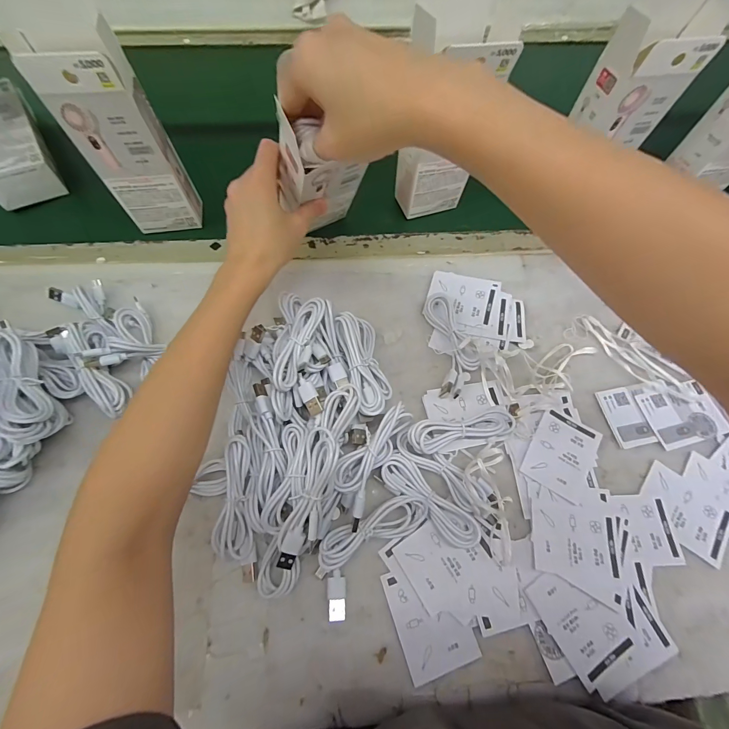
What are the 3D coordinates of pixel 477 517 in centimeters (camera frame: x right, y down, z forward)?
(9.5, 12.8, 28.4)

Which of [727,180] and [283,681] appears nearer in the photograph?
[283,681]

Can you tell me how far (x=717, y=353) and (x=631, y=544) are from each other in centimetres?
21.1

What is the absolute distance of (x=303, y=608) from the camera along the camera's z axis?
0.258 meters

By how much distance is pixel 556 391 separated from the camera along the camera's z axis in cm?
32.2

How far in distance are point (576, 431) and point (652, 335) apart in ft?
0.563

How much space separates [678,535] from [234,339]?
1.300 ft

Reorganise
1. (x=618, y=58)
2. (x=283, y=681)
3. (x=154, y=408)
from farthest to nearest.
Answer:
(x=618, y=58), (x=283, y=681), (x=154, y=408)

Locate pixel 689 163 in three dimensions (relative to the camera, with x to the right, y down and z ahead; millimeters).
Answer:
(362, -225, 378)

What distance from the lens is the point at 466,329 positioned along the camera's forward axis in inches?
13.73

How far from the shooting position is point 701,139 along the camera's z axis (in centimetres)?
36.2

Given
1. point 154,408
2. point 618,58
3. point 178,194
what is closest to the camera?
point 154,408

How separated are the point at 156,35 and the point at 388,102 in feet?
2.105

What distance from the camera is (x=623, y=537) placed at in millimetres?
278

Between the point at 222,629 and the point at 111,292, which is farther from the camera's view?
the point at 111,292

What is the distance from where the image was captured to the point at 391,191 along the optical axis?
425 mm

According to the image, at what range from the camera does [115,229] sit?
0.510 metres

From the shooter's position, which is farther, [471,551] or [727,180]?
[727,180]

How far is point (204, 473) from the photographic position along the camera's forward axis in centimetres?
28.6

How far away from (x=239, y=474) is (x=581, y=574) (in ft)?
0.912

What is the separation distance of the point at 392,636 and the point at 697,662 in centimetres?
22.3

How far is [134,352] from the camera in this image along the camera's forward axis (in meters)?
0.312

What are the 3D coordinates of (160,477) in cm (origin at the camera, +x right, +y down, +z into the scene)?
(-11.9, 6.6, 19.7)
